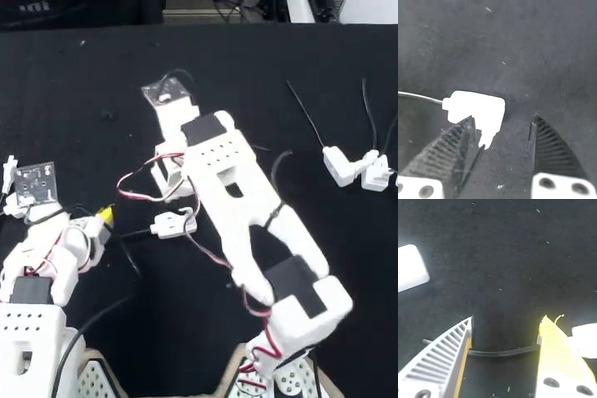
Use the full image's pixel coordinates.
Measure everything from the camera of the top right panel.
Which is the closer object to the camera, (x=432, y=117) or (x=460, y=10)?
(x=460, y=10)

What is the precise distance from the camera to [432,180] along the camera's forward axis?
0.07 meters

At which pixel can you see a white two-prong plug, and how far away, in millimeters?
[477,108], 169 millimeters

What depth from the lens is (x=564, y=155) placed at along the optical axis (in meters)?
0.09

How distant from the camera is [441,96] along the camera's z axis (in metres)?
0.18

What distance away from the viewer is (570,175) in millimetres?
82

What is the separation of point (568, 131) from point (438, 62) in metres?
0.15

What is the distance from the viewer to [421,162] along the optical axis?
8.5 cm

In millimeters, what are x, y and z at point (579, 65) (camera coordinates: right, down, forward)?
(74, -31, 174)

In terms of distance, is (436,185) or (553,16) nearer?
(436,185)

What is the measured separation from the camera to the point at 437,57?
0.561 ft

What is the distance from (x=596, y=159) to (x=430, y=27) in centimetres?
21.2

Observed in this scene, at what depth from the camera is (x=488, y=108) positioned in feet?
0.56

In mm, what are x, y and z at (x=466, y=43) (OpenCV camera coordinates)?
(-28, -50, 167)

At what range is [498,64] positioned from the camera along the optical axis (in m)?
0.17

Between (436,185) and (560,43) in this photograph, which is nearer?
(436,185)

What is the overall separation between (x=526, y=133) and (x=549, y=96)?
45 mm
